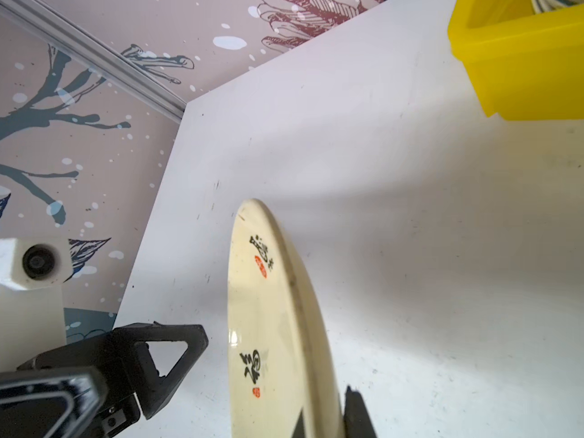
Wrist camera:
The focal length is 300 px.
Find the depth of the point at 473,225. The point at 473,225 sits about 8.9 inches away.
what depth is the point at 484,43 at 6.5 inches or so.
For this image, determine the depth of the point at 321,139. Somewhere near 15.3 inches.
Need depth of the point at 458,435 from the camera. Approximately 7.4 inches.
